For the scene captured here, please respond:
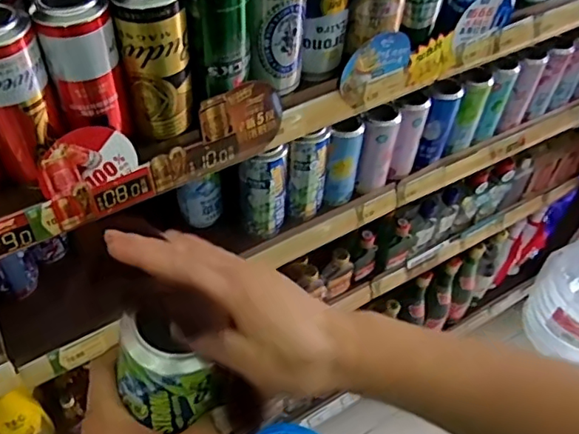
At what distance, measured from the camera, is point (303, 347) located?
323 millimetres

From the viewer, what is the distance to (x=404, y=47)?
63.9 cm

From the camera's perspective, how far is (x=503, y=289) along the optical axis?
1525 mm

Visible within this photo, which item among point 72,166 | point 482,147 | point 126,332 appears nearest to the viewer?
point 126,332

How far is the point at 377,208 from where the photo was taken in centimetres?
88.1

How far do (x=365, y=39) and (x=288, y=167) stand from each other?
19.9 centimetres

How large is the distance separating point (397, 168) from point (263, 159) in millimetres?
274

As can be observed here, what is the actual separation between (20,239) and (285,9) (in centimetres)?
33.5

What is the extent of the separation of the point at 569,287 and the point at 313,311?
1236 millimetres

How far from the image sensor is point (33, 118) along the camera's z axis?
1.514 ft

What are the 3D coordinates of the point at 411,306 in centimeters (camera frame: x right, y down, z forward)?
(26.7, 19.5, 128.4)

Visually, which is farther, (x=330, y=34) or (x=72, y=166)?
(x=330, y=34)

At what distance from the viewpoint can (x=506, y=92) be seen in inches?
34.27

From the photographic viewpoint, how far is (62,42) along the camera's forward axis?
1.451ft

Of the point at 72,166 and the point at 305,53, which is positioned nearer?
the point at 72,166

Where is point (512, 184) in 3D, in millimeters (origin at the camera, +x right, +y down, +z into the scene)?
(437, -66, 1146)

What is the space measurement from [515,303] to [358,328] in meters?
1.303

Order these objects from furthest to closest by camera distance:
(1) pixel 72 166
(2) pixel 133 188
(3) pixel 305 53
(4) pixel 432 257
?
(4) pixel 432 257, (3) pixel 305 53, (2) pixel 133 188, (1) pixel 72 166

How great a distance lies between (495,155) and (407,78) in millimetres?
365

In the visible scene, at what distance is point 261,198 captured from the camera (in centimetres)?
73.5

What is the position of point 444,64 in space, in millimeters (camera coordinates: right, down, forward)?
(189, -189, 696)

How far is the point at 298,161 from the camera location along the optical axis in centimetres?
73.4
